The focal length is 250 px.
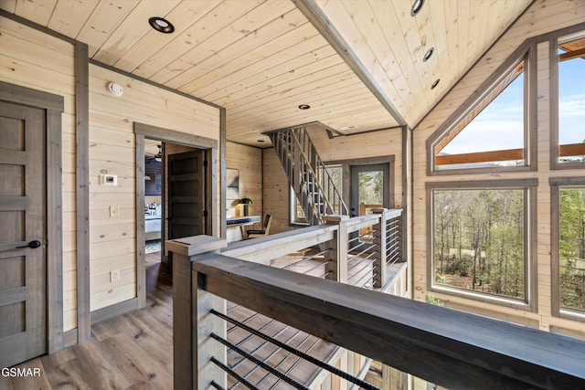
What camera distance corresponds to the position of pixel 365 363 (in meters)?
2.61

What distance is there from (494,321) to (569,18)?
5214 millimetres

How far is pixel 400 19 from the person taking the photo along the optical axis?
2170mm

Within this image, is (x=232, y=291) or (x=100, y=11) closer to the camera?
(x=232, y=291)

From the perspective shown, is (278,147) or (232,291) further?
(278,147)

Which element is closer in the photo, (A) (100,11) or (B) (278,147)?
(A) (100,11)

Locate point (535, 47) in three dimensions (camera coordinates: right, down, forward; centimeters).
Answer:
(350, -212, 367)

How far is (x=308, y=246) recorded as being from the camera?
173 cm

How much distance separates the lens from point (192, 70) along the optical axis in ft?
8.48

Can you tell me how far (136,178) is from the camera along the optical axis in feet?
8.84

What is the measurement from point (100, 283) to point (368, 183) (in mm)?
4322

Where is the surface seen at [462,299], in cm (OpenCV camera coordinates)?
(279, 170, 416)

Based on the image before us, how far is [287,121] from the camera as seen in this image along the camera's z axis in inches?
170

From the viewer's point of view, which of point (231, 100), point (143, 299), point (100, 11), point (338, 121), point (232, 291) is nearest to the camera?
point (232, 291)

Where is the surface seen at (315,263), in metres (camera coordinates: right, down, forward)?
(0.39, 1.14, 4.24)

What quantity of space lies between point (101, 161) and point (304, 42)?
2.16 meters

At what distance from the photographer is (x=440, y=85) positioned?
3.86 m

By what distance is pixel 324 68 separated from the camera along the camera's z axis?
2443 millimetres

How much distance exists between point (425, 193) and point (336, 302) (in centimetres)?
439

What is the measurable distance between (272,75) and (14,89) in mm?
2042

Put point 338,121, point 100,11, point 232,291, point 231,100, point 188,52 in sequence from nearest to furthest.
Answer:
point 232,291
point 100,11
point 188,52
point 231,100
point 338,121

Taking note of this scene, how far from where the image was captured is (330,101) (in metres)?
3.35

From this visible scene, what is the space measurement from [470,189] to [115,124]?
16.2 ft
